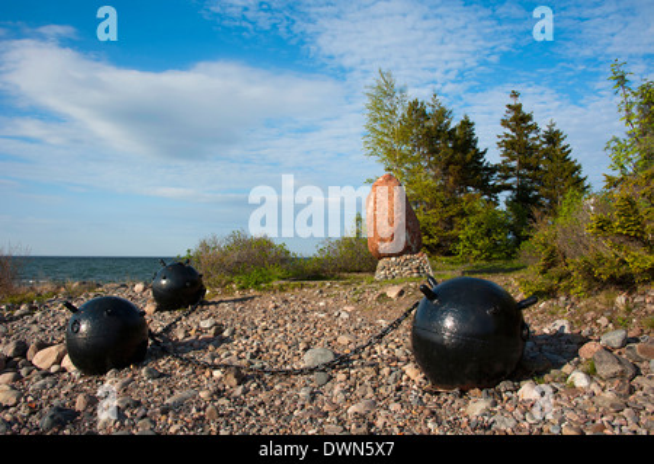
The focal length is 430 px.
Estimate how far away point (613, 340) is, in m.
5.375
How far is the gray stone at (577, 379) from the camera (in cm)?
458.8
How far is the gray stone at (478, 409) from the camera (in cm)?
434.8
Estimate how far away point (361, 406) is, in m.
4.566
